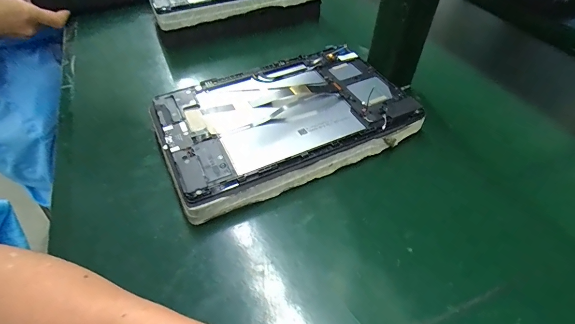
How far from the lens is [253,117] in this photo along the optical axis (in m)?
0.327

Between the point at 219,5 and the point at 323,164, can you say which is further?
the point at 219,5

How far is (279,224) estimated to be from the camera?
27.3 cm

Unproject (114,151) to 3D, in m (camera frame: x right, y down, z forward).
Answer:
(-0.173, -0.011, 0.330)

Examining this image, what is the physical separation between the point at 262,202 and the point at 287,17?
348mm

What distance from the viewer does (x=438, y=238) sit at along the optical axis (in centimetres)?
26.5

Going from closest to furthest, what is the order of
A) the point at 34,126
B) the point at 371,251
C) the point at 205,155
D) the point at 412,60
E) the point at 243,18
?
the point at 371,251 → the point at 205,155 → the point at 412,60 → the point at 243,18 → the point at 34,126

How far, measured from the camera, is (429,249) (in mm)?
257

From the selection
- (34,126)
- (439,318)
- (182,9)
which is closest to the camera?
(439,318)

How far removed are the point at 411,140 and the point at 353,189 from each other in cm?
9.6

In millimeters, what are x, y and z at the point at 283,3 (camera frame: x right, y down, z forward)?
(-5, -238, 497)

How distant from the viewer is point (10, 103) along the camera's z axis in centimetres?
59.3

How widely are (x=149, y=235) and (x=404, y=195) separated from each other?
22.4 centimetres

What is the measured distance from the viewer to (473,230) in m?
0.271

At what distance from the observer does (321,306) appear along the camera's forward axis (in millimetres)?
229

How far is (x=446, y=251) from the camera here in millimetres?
256

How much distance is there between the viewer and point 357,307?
22.8 centimetres

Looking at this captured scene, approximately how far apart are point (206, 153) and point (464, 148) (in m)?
0.271

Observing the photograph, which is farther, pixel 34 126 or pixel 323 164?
pixel 34 126

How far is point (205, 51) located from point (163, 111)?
188mm

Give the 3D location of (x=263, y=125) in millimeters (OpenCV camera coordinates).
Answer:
(-23, -35, 320)

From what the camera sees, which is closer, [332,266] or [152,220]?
[332,266]

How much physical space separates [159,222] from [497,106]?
0.459m
